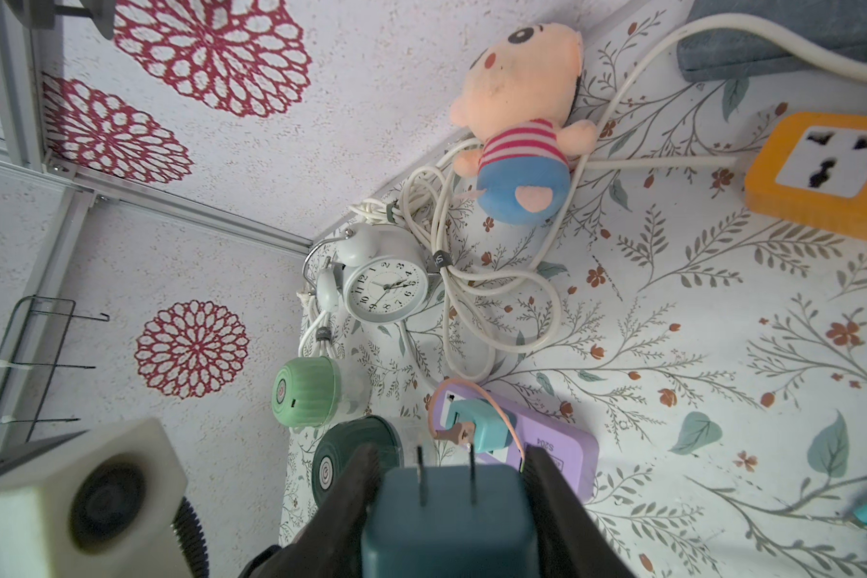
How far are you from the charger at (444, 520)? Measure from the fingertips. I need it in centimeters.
1.7 cm
